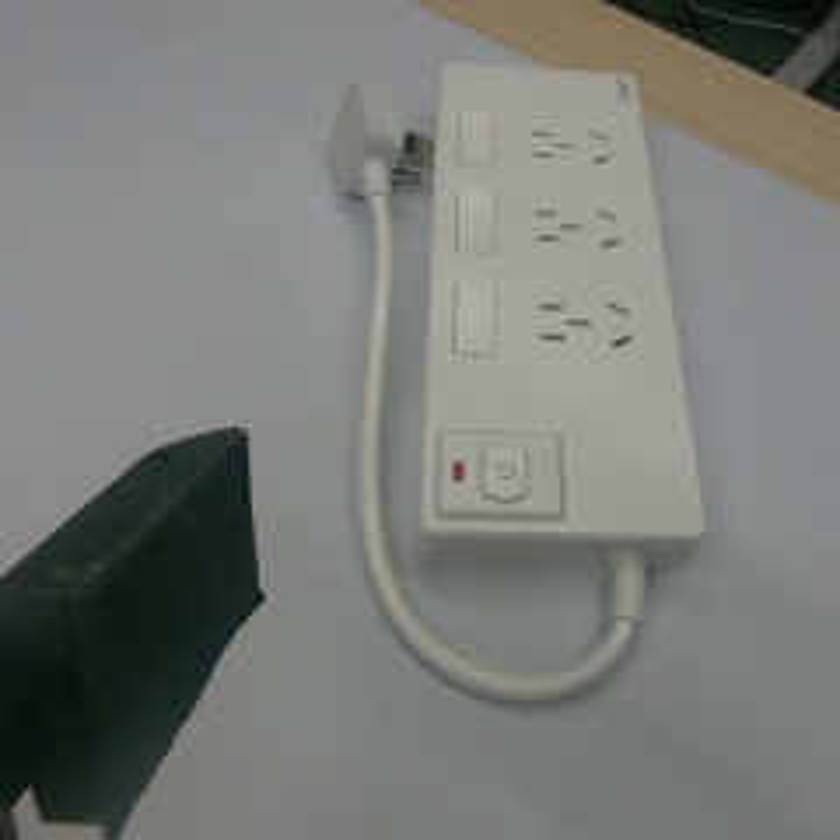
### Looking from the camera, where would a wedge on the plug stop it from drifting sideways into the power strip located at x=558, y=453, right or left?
right

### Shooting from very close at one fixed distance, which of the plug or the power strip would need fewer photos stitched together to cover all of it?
the plug

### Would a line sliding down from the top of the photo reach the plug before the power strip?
yes

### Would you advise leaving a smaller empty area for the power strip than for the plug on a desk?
no

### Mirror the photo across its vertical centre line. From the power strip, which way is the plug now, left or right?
right

